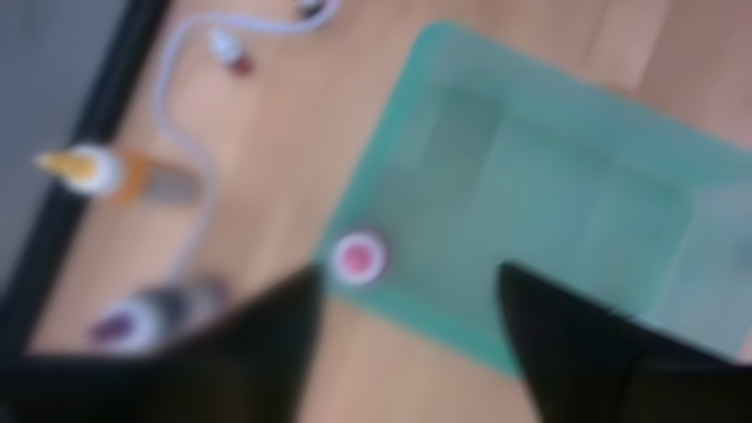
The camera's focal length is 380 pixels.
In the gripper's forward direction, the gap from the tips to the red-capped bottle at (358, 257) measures 0.08 metres.
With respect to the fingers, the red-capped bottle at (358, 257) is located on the left.
